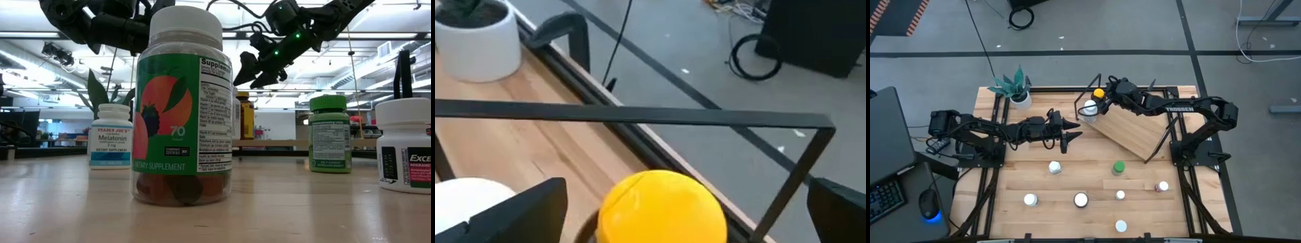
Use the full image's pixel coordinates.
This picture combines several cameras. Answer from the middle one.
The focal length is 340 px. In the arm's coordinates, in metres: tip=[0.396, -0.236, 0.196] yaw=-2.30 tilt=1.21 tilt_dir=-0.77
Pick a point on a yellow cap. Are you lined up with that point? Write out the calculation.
Yellow cap: at (662, 230)
Where the gripper would land if lowered straight down: (684, 221)
Error right in the picture ~ -0.007 m
Error up in the picture ~ -0.004 m
Picture right, in the arm's axes = (cos(yaw), sin(yaw)) = (cos(-2.30), sin(-2.30)) = (-0.666, -0.746)
Picture up, in the arm's axes = (-sin(yaw), cos(yaw)) = (0.746, -0.666)
Move = error right * picture right + error up * picture up = -0.007 * (-0.666, -0.746) + (-0.004) * (0.746, -0.666) = (0.002, 0.008) m
New position = tip + move = (0.396, -0.236) + (0.002, 0.008) = (0.398, -0.228) m
Distance to move = sqrt(0.002**2 + 0.008**2) = 0.008 m
Lined up (within 0.02 m)? 0.008 < 0.02, so yes
